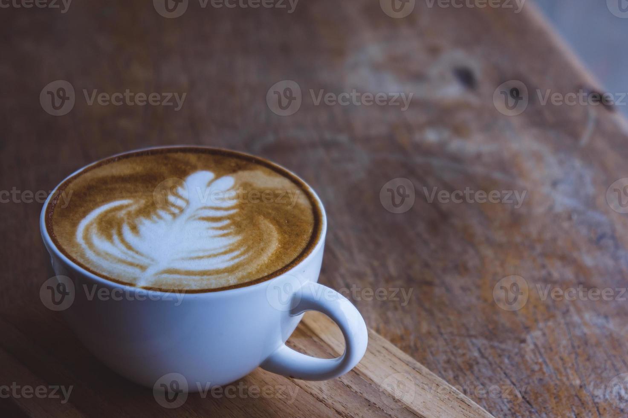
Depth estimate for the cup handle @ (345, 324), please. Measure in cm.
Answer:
about 30.0 cm
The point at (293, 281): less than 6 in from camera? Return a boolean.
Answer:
false
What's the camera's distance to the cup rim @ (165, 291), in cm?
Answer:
about 28.6 cm
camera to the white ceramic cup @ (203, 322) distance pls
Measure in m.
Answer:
about 0.292 m
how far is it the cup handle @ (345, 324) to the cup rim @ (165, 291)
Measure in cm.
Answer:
about 6.3 cm
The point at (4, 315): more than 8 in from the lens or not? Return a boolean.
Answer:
true
